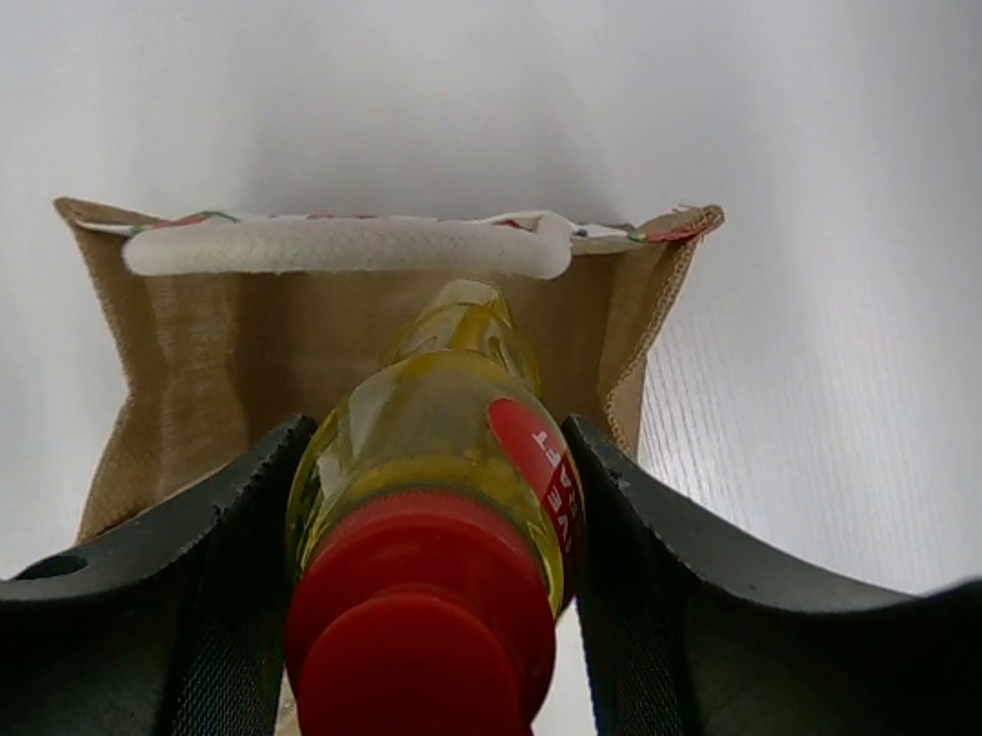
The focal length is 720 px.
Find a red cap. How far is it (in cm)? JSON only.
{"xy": [420, 631], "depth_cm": 7.5}
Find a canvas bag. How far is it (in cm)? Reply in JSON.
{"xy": [230, 349], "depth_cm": 36.1}
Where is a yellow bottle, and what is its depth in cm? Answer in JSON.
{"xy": [437, 526], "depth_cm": 8.4}
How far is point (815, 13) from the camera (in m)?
0.372
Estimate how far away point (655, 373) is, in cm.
38.0
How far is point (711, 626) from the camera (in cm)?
6.5
